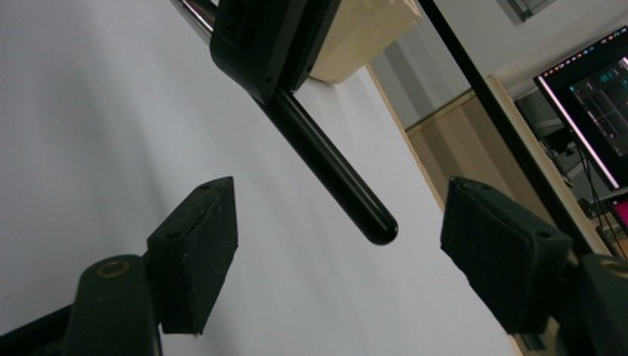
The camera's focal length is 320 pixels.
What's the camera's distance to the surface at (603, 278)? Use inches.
2.3 in.
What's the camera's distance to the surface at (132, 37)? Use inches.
7.1 in.
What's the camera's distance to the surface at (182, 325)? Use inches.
2.6 in.
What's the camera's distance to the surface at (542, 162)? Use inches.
45.7 in.
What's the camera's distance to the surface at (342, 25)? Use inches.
10.6 in.
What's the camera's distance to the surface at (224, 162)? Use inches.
7.3 in.
